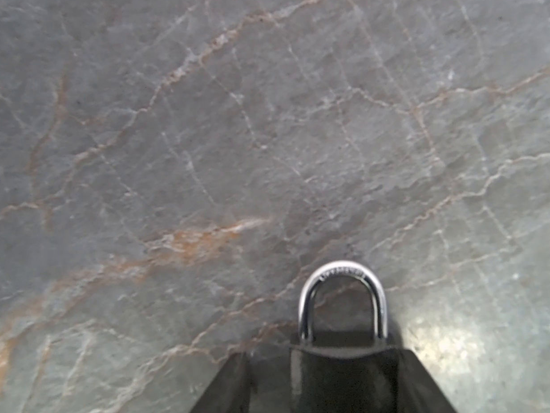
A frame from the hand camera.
Prompt: If you spun the picture half a turn, which of the dark padlock or the silver shackle would sit higher in the frame?
Response: The dark padlock.

Prompt: Suppose the image is a map with north at the top. Is the dark padlock north of the silver shackle?
Response: No.

